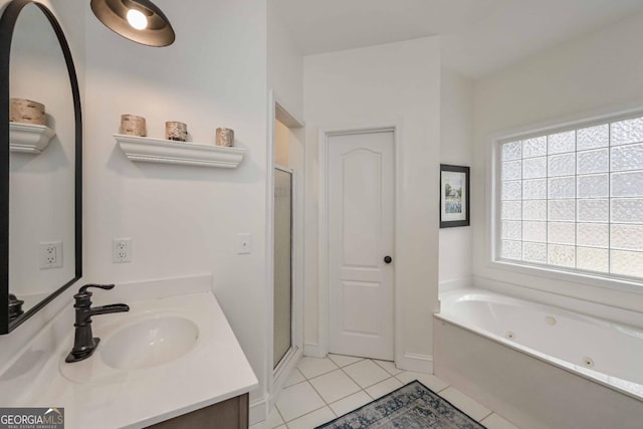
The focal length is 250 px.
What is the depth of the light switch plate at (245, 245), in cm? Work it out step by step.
Edges: (244, 233), (244, 254)
Real span ≈ 13.8 cm
Span in the image = 254 − 233 = 21 px
Depth = focal length × real span ÷ span in the image = 250 × 13.8 ÷ 21 = 164.3 cm
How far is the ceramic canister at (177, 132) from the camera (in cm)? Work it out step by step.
Edges: (165, 131), (187, 131)
Real span ≈ 12.4 cm
Span in the image = 187 − 165 = 22 px
Depth = focal length × real span ÷ span in the image = 250 × 12.4 ÷ 22 = 140.9 cm
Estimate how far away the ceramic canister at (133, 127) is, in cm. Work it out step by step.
Edges: (120, 125), (146, 125)
Real span ≈ 13.6 cm
Span in the image = 146 − 120 = 26 px
Depth = focal length × real span ÷ span in the image = 250 × 13.6 ÷ 26 = 130.8 cm
